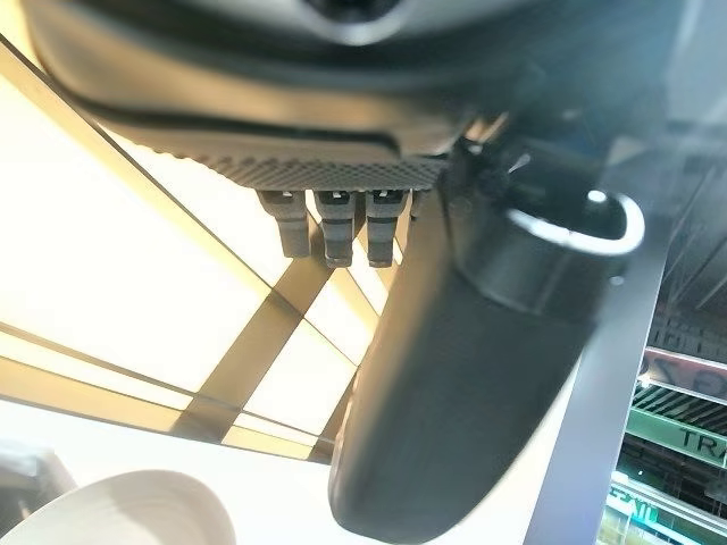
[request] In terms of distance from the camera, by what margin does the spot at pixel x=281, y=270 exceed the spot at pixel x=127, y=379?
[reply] Approx. 12.9 centimetres
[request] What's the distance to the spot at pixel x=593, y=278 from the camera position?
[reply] Approx. 5.6 centimetres
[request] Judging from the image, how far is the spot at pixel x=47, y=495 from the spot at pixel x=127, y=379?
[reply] Approx. 31.3 centimetres
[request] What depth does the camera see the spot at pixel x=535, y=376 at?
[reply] Approx. 6.5 centimetres
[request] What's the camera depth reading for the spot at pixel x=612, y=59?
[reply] Approx. 4.5 centimetres
